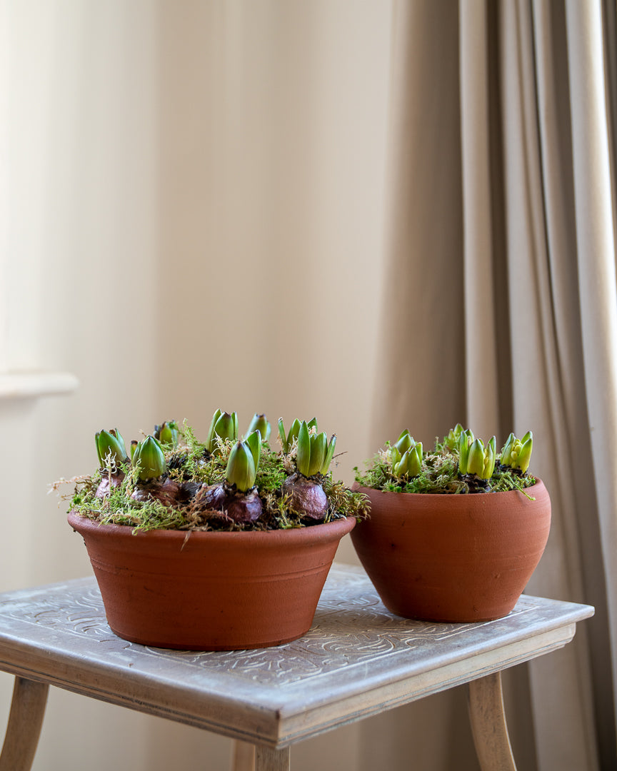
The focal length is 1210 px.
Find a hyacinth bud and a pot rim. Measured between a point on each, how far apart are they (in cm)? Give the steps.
Hyacinth bud: at (313, 450), depth: about 130.2 cm
Pot rim: at (213, 536), depth: about 122.0 cm
Difference in the image plane: about 13.1 cm
Depth difference = 130.2 - 122.0 = 8.2 cm
Straight-line distance = sqrt(difference in the image plane^2 + depth difference^2) = sqrt(13.1^2 + 8.2^2) = 15.5 cm
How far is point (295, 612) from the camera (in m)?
1.289
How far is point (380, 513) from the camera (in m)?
1.384
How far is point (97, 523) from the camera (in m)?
1.266
